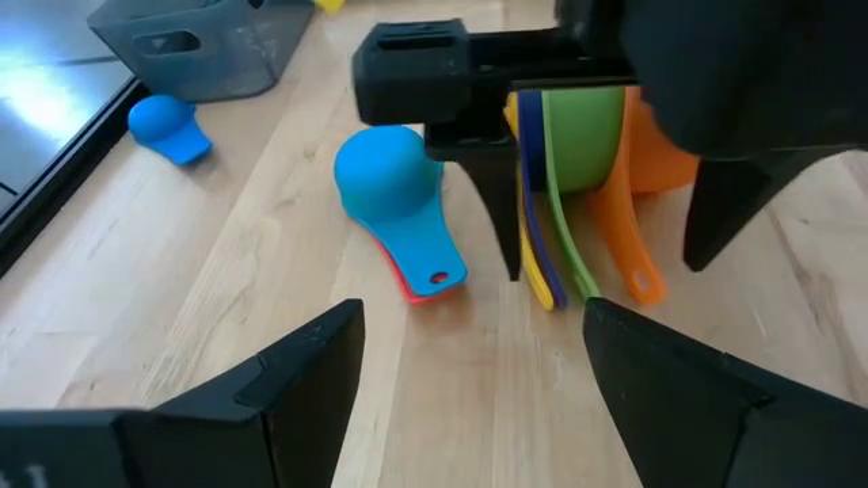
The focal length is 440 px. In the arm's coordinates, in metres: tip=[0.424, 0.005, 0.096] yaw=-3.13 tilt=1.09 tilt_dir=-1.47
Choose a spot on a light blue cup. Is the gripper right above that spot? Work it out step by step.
Light blue cup: pixel (387, 176)
Going straight down, the gripper lands at: (501, 450)
Offset right in the picture: about -0.049 m
Offset up in the picture: about 0.139 m
Picture right, in the arm's axes = (cos(yaw), sin(yaw)) = (cos(-3.13), sin(-3.13)) = (-1.000, -0.012)
Picture up, in the arm's axes = (-sin(yaw), cos(yaw)) = (0.012, -1.000)
Move = offset right * picture right + offset up * picture up = -0.049 * (-1.000, -0.012) + 0.139 * (0.012, -1.000) = (0.051, -0.138) m
Target = tip + move = (0.424, 0.005) + (0.051, -0.138) = (0.475, -0.133) m
Distance to move = sqrt(0.051^2 + (-0.138)^2) = 0.147 m
Lined up (within 0.02 m)? 0.147 >= 0.02, so no
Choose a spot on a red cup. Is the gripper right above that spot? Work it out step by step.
Red cup: pixel (411, 296)
Going straight down, the gripper lands at: (501, 450)
Offset right in the picture: about -0.038 m
Offset up in the picture: about 0.073 m
Picture right, in the arm's axes = (cos(yaw), sin(yaw)) = (cos(-3.13), sin(-3.13)) = (-1.000, -0.012)
Picture up, in the arm's axes = (-sin(yaw), cos(yaw)) = (0.012, -1.000)
Move = offset right * picture right + offset up * picture up = -0.038 * (-1.000, -0.012) + 0.073 * (0.012, -1.000) = (0.039, -0.073) m
Target = tip + move = (0.424, 0.005) + (0.039, -0.073) = (0.463, -0.068) m
Distance to move = sqrt(0.039^2 + (-0.073)^2) = 0.083 m
Lined up (within 0.02 m)? 0.083 >= 0.02, so no
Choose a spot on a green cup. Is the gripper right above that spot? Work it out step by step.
Green cup: pixel (583, 136)
Going straight down, the gripper lands at: (501, 450)
Offset right in the picture: about 0.052 m
Offset up in the picture: about 0.109 m
Picture right, in the arm's axes = (cos(yaw), sin(yaw)) = (cos(-3.13), sin(-3.13)) = (-1.000, -0.012)
Picture up, in the arm's axes = (-sin(yaw), cos(yaw)) = (0.012, -1.000)
Move = offset right * picture right + offset up * picture up = 0.052 * (-1.000, -0.012) + 0.109 * (0.012, -1.000) = (-0.051, -0.110) m
Target = tip + move = (0.424, 0.005) + (-0.051, -0.110) = (0.373, -0.105) m
Distance to move = sqrt((-0.051)^2 + (-0.110)^2) = 0.121 m
Lined up (within 0.02 m)? 0.121 >= 0.02, so no
